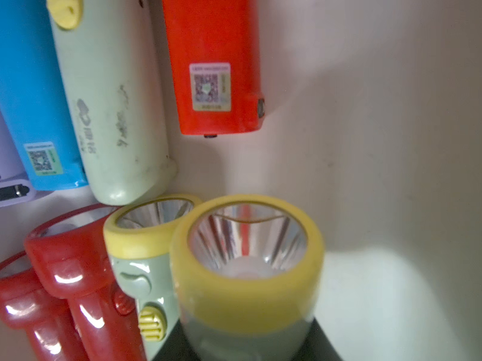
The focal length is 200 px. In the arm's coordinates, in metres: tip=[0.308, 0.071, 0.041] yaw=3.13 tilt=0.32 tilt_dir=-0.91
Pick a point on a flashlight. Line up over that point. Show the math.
Flashlight: pixel (140, 275)
Going straight down, the gripper lands at: (256, 260)
Gap right in the picture ≈ -0.041 m
Gap up in the picture ≈ 0.016 m, after correcting for the viewing angle (in raw pixels, the point is below the landing spot)
Picture right, in the arm's axes = (cos(yaw), sin(yaw)) = (cos(3.13), sin(3.13)) = (-1.000, 0.012)
Picture up, in the arm's axes = (-sin(yaw), cos(yaw)) = (-0.012, -1.000)
Move = gap right * picture right + gap up * picture up = -0.041 * (-1.000, 0.012) + 0.016 * (-0.012, -1.000) = (0.041, -0.016) m
Target = tip + move = (0.308, 0.071) + (0.041, -0.016) = (0.349, 0.055) m
Distance to move = sqrt(0.041^2 + (-0.016)^2) = 0.044 m
Lined up before the move (within 0.02 m)? 0.044 >= 0.02, so no
